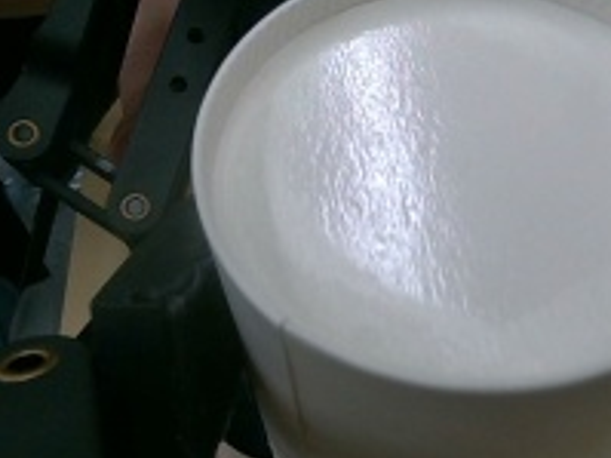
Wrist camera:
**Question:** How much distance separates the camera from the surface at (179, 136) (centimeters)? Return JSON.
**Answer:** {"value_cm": 12.4}

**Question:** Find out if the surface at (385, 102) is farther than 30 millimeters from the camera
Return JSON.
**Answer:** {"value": true}

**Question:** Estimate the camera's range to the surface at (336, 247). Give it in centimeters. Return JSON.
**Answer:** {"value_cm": 6.5}

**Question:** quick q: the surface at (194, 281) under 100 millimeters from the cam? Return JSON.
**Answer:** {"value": true}

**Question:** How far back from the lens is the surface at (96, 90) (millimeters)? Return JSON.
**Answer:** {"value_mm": 131}

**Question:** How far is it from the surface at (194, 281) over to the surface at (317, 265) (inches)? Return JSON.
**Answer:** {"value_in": 0.6}

